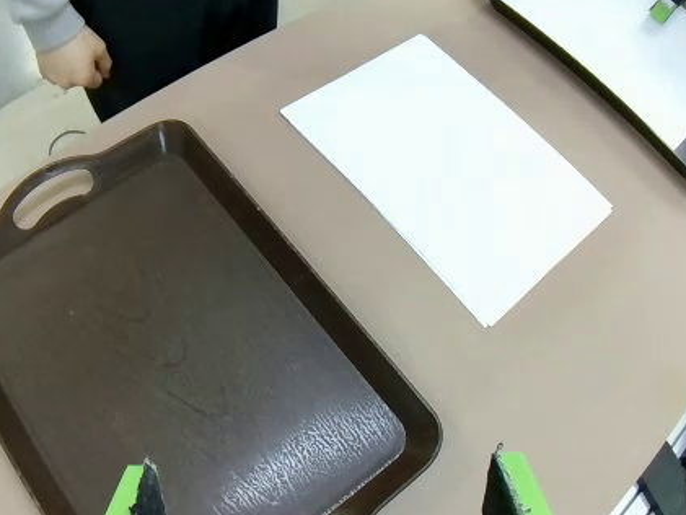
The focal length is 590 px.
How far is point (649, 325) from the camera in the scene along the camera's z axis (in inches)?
20.94

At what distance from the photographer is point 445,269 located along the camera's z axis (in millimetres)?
530

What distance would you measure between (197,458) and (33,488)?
0.13m

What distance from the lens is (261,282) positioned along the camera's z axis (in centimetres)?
49.6

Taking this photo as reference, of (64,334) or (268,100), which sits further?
(268,100)

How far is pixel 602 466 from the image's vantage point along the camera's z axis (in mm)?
464

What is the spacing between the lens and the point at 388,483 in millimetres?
424

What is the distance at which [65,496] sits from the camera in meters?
0.40

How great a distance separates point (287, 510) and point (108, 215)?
30.2 cm

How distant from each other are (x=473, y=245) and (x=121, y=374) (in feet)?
1.10

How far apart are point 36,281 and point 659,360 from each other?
0.59 meters

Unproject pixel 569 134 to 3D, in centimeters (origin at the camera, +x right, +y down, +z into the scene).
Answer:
(25.7, -14.1, 62.6)

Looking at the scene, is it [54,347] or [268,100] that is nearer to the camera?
[54,347]

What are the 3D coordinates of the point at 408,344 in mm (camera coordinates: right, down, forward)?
(56, 74, 494)

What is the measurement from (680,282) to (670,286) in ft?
0.05

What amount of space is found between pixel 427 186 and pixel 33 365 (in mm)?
397

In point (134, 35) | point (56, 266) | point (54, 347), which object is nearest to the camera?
point (54, 347)

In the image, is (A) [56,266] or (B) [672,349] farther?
(B) [672,349]

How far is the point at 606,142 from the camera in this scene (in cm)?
63.0

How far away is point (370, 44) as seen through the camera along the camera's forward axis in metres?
0.65

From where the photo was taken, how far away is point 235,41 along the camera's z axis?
846mm

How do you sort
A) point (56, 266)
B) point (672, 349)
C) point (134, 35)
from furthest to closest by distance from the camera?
1. point (134, 35)
2. point (672, 349)
3. point (56, 266)

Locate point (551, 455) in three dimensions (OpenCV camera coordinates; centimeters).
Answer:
(18.1, 16.7, 46.4)
